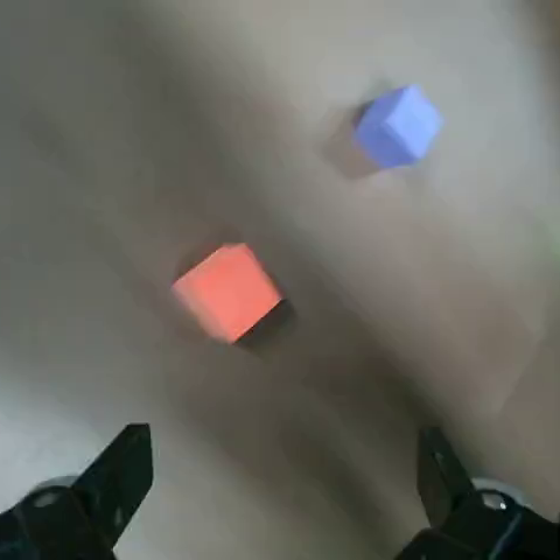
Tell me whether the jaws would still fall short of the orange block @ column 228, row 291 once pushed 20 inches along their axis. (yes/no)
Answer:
No.
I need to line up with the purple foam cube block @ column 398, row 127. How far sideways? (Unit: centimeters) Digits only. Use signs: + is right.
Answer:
9.3
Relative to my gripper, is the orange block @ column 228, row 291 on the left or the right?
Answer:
left
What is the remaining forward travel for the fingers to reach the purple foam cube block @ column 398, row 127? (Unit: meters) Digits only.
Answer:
0.340
